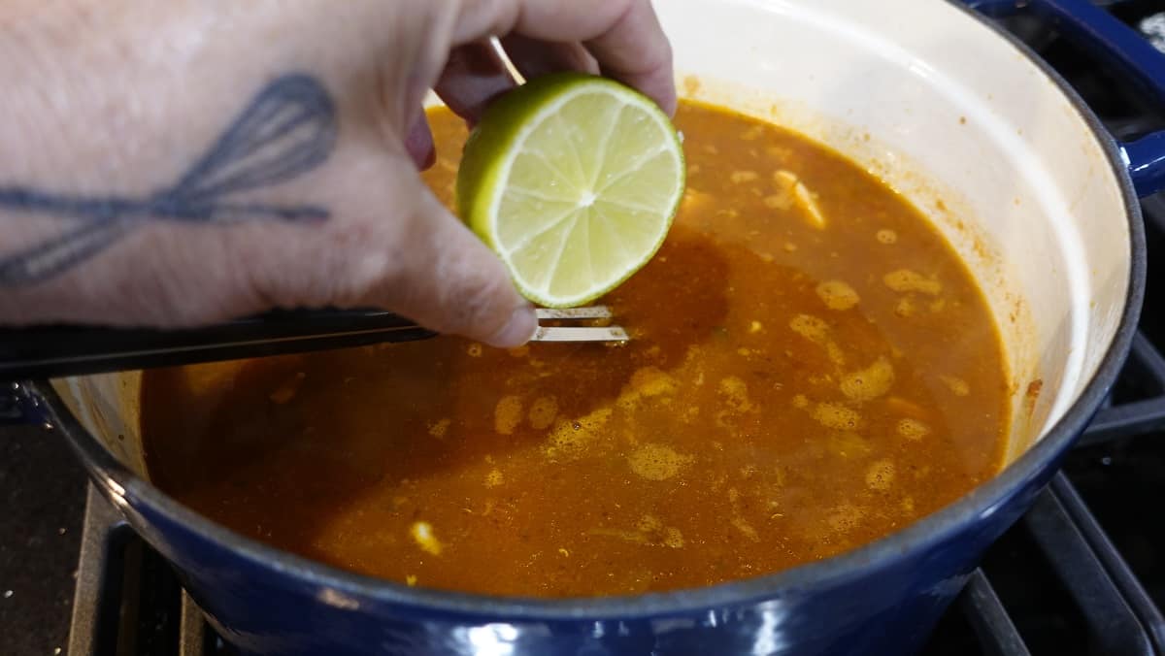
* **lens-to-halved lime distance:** 29.5 centimetres
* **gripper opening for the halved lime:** 5.0 centimetres
